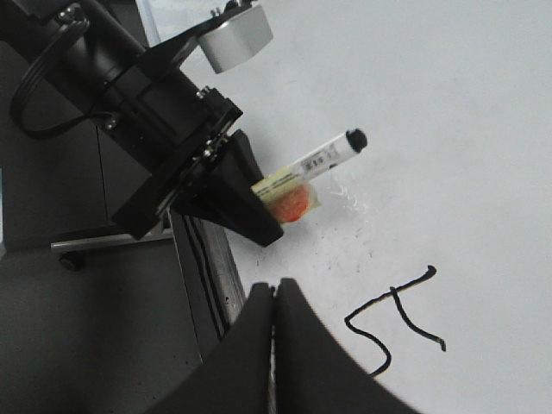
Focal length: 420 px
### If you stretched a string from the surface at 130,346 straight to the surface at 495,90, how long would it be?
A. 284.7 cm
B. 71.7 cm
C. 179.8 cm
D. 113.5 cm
D

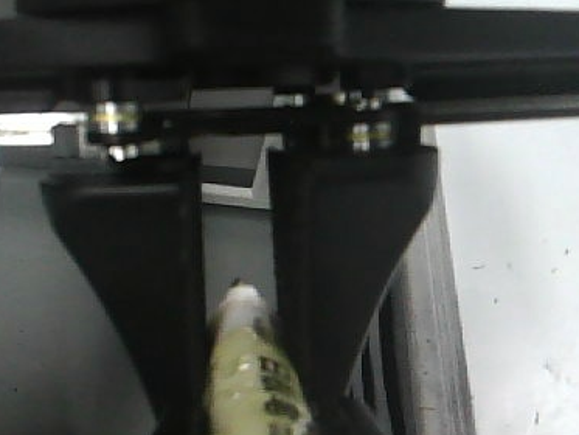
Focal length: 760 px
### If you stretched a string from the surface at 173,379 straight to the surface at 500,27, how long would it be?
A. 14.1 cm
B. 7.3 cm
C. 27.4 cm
B

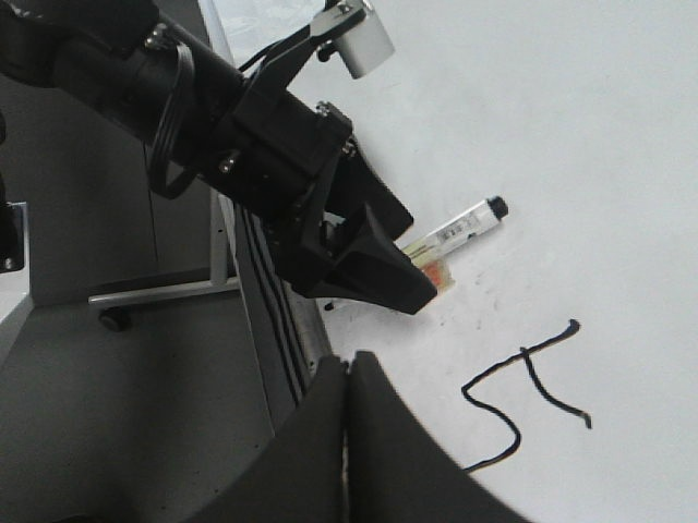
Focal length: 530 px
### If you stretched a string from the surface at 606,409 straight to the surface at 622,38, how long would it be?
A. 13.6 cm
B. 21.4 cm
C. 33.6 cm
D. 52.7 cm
B

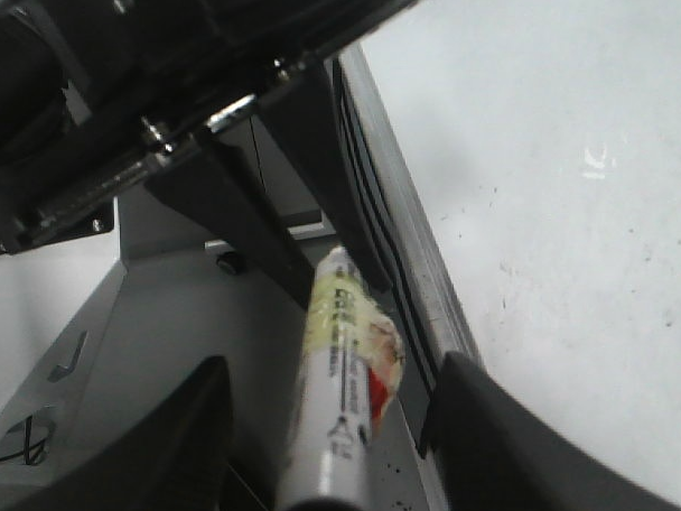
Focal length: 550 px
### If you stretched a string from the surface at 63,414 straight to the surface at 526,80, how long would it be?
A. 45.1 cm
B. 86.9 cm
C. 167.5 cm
A

